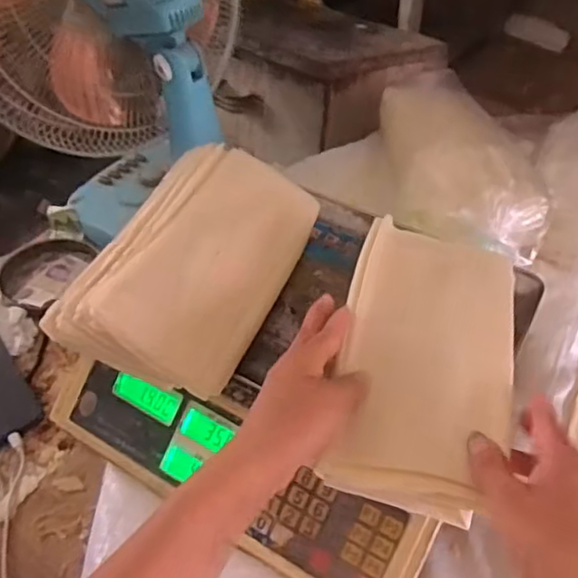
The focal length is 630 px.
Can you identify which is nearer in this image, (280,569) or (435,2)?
(280,569)

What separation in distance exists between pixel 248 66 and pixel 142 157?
0.717ft

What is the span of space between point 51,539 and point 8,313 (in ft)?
0.972

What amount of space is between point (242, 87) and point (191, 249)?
0.567 m

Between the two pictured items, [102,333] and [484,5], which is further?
[484,5]

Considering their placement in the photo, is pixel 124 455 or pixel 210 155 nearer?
pixel 124 455

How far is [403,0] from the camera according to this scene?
1005mm

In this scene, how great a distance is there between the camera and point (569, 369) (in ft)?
1.976

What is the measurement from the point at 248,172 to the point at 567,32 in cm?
94.8

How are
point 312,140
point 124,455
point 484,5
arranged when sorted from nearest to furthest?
point 124,455 < point 312,140 < point 484,5

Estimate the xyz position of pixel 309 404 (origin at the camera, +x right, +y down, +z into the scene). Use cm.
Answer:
(1.3, 6.9, 37.8)

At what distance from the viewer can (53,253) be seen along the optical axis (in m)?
0.877

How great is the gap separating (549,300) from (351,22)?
649 millimetres

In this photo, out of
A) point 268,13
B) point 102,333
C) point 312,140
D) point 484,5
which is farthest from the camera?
point 484,5

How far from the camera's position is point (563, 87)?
116.0 cm

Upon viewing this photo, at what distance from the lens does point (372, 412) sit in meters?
0.416

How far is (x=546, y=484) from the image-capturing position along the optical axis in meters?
0.322

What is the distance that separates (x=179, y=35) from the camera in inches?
27.76

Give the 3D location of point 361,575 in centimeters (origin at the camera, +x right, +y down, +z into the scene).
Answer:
(5.2, 20.6, 45.1)

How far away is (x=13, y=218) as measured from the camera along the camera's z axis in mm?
1808

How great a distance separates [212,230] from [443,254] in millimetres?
195

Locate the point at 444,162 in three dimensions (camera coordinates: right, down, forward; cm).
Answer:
(16.5, -13.4, 66.7)

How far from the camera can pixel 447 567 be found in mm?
479
